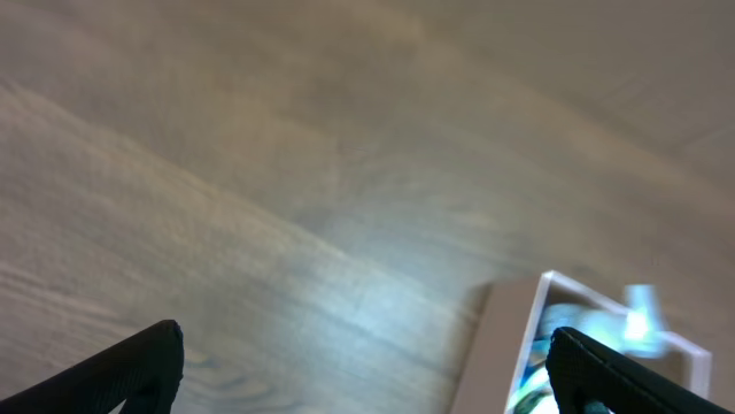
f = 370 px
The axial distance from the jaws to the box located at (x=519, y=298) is 23 cm.
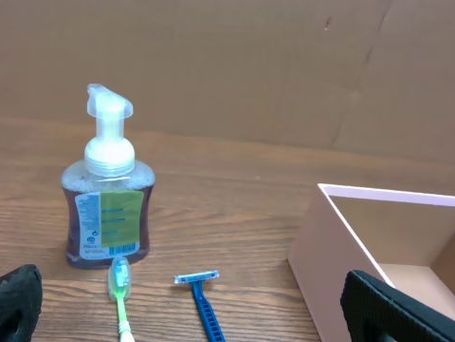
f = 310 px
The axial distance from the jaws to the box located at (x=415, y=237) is 21 cm.
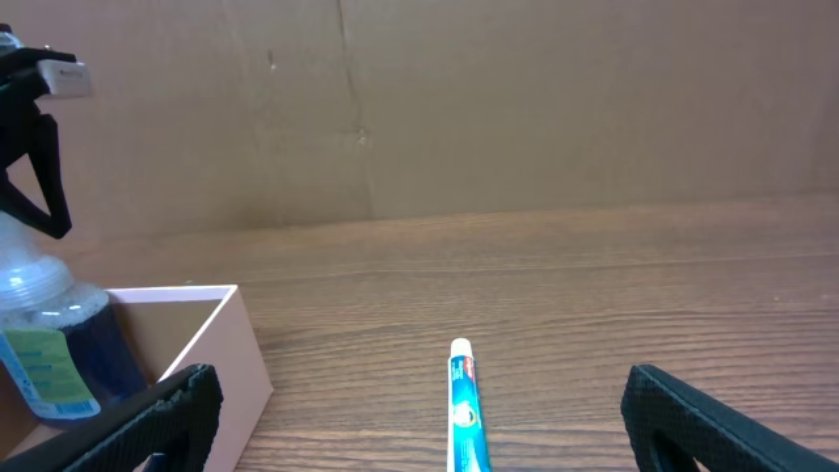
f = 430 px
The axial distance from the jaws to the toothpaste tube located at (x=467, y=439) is 12 cm.
